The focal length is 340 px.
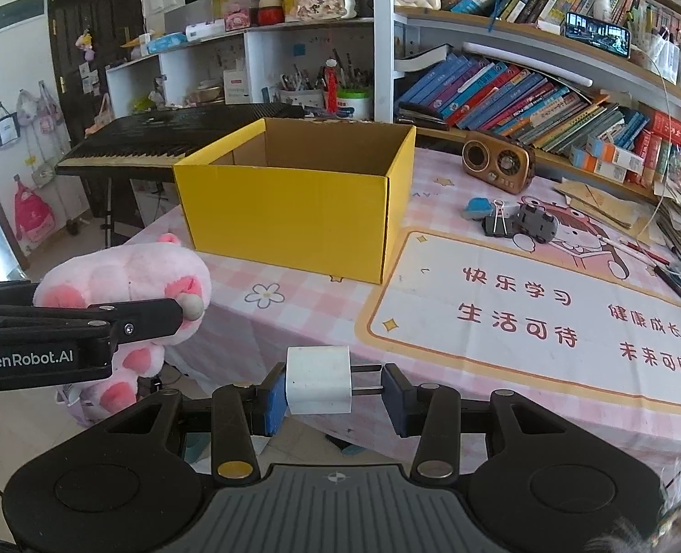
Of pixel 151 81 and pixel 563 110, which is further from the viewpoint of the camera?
pixel 151 81

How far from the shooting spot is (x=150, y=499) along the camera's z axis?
0.136ft

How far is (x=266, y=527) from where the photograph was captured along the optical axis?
0.041 metres

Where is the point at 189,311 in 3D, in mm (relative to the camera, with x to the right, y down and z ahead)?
(-78, 18, 164)

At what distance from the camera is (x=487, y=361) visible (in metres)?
0.272

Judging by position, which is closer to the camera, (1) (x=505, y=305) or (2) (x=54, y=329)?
(2) (x=54, y=329)

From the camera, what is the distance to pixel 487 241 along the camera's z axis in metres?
0.420

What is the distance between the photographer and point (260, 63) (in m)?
0.854

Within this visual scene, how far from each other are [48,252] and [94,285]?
8.468ft

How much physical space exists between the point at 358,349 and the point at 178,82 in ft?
4.013

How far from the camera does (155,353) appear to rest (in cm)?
15.8

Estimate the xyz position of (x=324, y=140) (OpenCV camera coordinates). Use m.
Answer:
(-0.024, -0.204, 0.483)

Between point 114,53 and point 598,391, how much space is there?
2144mm

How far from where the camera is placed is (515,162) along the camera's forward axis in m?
0.510

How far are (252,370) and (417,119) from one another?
0.669 metres

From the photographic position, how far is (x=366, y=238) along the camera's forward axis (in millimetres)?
320

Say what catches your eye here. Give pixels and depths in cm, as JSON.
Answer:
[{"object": "brown retro radio", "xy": [498, 161], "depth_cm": 53.7}, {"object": "yellow box", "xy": [297, 215], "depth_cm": 32.6}, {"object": "table", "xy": [552, 352], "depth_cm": 27.5}]

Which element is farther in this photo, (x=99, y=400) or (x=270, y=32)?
(x=270, y=32)
